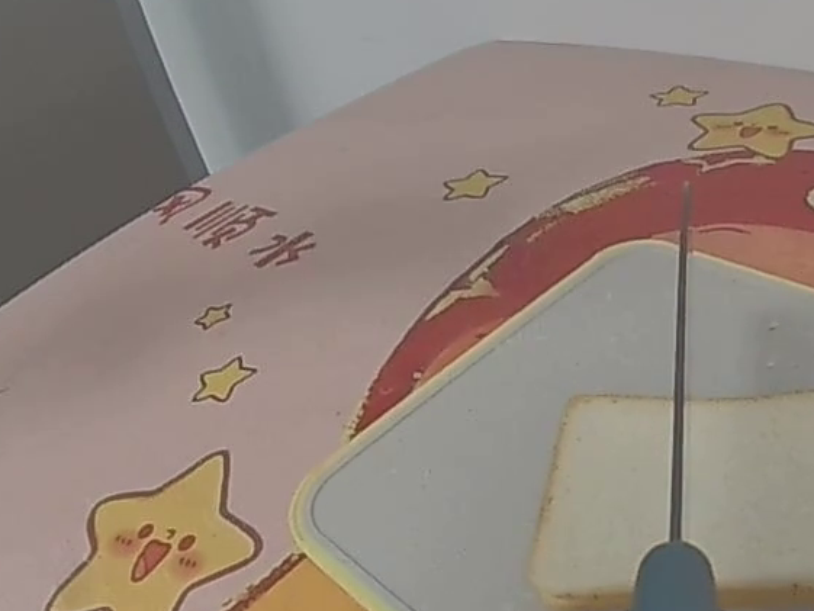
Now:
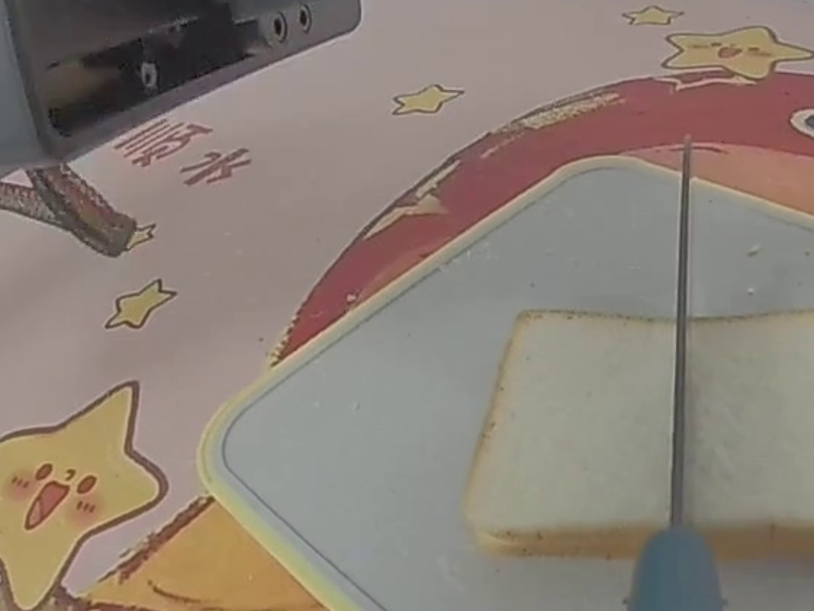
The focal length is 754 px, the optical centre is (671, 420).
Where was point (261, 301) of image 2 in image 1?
[335, 377]
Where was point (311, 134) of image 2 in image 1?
[369, 218]
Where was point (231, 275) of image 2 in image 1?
[306, 353]
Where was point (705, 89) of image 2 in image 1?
[729, 169]
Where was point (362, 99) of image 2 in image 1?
[413, 183]
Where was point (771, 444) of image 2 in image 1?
[786, 503]
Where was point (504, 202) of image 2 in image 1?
[549, 285]
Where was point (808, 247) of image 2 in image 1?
out of view
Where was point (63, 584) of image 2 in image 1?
out of view
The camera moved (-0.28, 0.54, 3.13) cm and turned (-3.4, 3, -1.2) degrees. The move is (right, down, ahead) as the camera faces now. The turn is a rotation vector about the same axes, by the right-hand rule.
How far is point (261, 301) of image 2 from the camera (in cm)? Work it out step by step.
In image 1: (335, 377)
Lens distortion: too large to triangulate
Estimated depth ≈ 24.2 cm
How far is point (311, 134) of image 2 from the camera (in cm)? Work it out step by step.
In image 1: (369, 218)
Lens distortion: too large to triangulate
Estimated depth ≈ 33.2 cm
